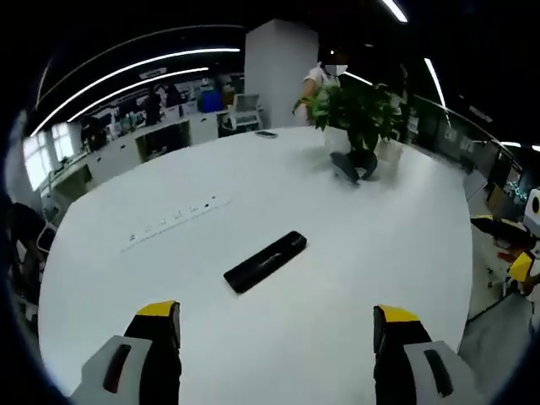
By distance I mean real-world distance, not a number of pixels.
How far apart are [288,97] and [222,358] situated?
2627mm

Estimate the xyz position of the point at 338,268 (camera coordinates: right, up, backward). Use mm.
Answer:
(99, -87, -276)

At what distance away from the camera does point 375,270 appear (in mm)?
271

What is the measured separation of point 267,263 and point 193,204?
0.252 metres

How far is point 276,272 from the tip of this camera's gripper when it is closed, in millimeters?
151

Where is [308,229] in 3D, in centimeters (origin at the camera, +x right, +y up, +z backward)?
(5.8, -2.7, -34.6)

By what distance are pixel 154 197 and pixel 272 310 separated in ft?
1.461

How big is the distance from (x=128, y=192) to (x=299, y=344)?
0.654 metres

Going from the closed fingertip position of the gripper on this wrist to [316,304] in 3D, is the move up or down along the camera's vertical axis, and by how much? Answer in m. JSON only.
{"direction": "down", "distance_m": 0.075}

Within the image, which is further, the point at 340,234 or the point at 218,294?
the point at 340,234

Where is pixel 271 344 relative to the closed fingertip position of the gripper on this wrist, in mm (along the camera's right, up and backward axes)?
(-7, -112, -59)

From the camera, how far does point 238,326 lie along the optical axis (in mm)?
200

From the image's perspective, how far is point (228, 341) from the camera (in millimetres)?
182

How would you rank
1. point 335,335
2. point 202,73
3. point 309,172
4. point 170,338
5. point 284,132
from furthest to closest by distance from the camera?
point 202,73
point 284,132
point 309,172
point 335,335
point 170,338

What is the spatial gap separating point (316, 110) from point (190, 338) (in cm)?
62.8

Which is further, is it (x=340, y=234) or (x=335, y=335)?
(x=340, y=234)

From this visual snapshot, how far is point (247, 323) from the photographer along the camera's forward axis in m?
0.205

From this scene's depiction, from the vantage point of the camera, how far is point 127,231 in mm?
316

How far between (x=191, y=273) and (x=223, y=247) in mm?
75

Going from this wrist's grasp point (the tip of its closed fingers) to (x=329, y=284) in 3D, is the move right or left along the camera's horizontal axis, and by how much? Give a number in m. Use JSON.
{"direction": "right", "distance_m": 0.081}

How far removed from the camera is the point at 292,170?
553 mm

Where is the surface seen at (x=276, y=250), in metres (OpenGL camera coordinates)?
(-0.004, -0.056, -0.290)

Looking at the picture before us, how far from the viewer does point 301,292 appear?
245 mm

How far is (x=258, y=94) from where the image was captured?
6.799ft

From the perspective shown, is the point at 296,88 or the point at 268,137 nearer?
the point at 268,137

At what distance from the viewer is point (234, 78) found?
3324mm

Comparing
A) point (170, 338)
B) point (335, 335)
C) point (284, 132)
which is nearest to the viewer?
point (170, 338)
